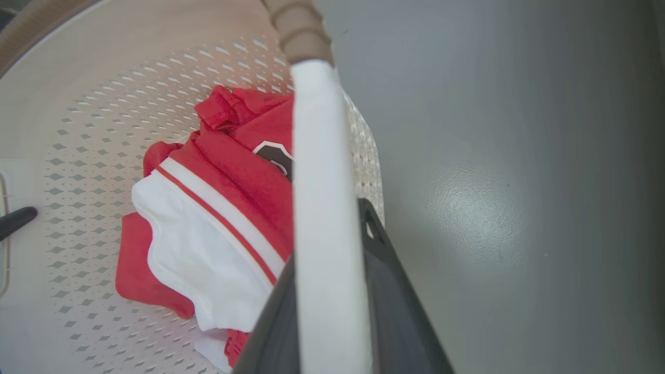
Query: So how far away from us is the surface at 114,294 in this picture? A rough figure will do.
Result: Approximately 21 centimetres
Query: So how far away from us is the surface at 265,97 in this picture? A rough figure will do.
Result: Approximately 17 centimetres
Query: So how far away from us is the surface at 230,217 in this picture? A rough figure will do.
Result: Approximately 15 centimetres
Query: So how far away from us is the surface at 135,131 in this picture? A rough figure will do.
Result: Approximately 21 centimetres
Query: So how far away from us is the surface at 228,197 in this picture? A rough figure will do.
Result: Approximately 15 centimetres
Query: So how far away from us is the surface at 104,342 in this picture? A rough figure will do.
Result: Approximately 19 centimetres
